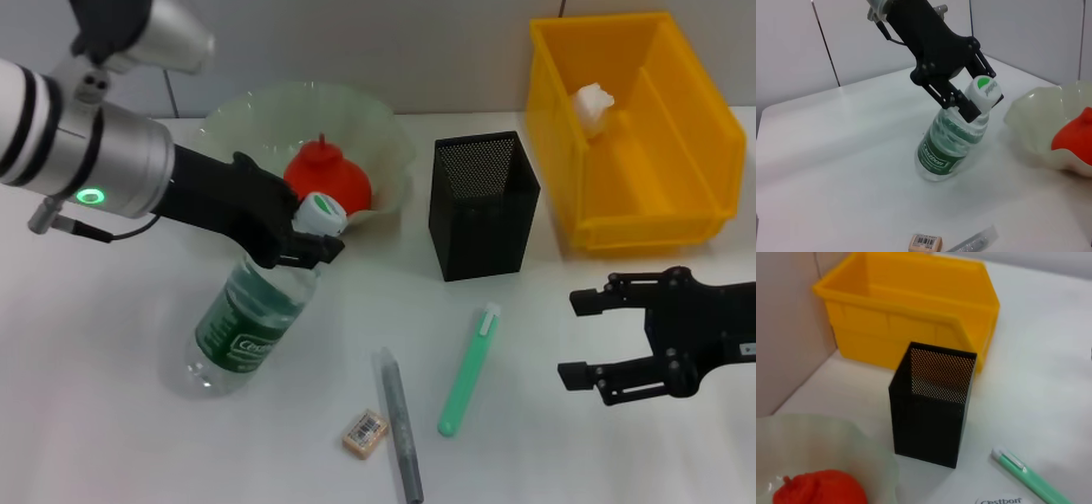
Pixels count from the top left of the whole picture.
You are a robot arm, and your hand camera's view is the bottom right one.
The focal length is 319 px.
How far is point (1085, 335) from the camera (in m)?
0.533
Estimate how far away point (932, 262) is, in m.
0.461
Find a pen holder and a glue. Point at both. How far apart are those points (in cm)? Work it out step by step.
Pen holder: at (932, 409), depth ≈ 29.4 cm
Glue: at (1029, 478), depth ≈ 33.9 cm
Difference across the image ≈ 12.8 cm
Depth difference = 33.9 - 29.4 = 4.5 cm
Straight-line distance = √(difference across the image² + depth difference²) = √(12.8² + 4.5²) = 13.6 cm
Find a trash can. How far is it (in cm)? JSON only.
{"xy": [913, 310], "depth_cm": 36.6}
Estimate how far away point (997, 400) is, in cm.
43.1
